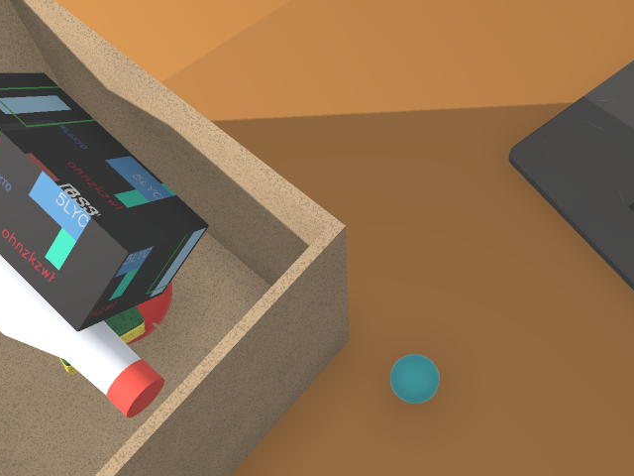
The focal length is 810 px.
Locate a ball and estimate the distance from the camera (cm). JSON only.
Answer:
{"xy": [414, 379], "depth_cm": 58.3}

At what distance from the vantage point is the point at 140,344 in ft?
2.088

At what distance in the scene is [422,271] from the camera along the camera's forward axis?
2.142ft

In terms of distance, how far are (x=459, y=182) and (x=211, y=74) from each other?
0.243m

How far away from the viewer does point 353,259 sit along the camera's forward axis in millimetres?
660

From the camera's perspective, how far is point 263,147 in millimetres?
704

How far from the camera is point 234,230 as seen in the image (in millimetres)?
594

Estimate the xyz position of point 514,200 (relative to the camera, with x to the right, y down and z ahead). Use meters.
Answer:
(0.163, -0.031, 0.673)

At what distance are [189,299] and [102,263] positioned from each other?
0.216 metres

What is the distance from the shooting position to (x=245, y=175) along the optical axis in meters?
0.466

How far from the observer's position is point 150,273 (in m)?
0.478

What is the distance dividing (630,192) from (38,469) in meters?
0.508

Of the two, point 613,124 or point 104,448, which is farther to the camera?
point 613,124

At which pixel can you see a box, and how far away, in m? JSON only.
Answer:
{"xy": [52, 192], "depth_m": 0.440}

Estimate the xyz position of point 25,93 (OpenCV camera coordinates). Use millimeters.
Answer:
(-178, -88, 494)

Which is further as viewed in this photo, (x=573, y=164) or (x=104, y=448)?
(x=573, y=164)

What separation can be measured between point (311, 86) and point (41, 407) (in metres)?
0.351

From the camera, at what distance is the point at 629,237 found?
2.111ft
